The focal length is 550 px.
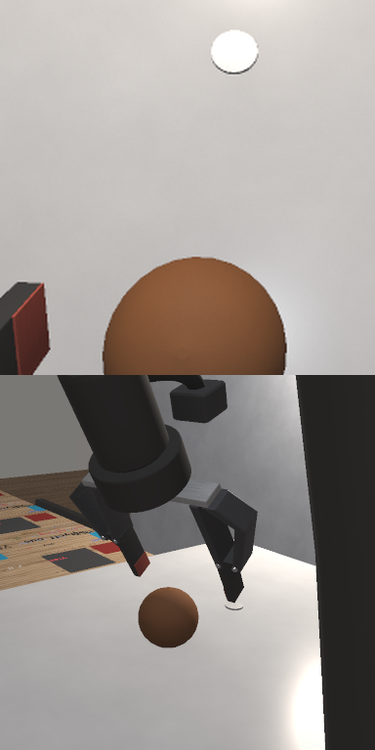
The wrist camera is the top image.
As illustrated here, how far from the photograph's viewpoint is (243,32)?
0.23 meters

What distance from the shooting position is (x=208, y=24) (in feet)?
0.78

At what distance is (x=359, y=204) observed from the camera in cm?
20.9

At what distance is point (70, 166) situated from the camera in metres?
0.23

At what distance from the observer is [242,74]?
9.01 inches

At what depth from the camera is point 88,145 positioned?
0.23m

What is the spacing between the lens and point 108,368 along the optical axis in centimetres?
16.5
